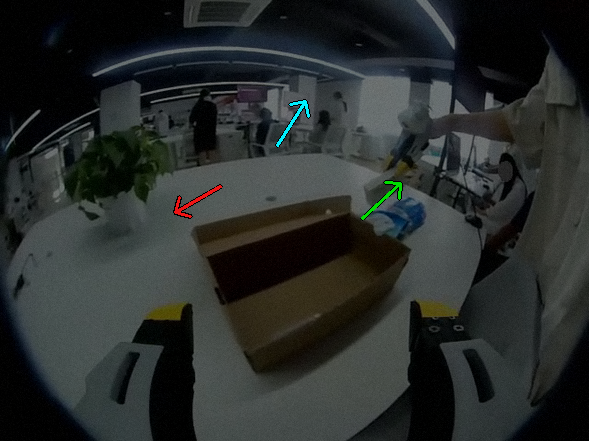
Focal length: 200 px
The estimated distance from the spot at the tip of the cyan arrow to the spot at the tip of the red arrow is 148.7 inches.
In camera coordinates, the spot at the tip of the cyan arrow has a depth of 134.9 inches.
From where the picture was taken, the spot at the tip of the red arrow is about 20.2 inches away.
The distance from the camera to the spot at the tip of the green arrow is 17.9 inches.
